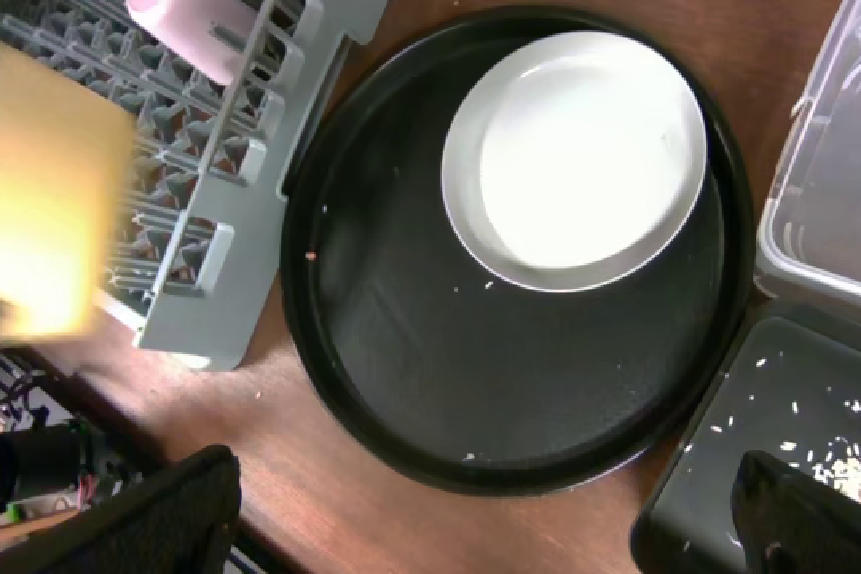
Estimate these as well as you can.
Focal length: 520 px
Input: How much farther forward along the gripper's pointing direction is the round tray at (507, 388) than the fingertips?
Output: 24.5 cm
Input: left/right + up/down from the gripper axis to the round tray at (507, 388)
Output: right: 1.6 cm, then down: 15.6 cm
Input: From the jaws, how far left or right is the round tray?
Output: right: 1.6 cm
